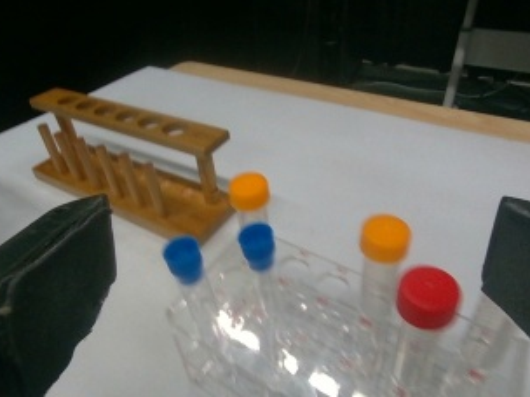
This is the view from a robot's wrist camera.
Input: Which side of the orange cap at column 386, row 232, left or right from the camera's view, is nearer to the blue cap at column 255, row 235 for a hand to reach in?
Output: left
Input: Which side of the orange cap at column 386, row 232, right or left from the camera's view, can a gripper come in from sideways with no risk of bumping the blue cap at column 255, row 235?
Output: right
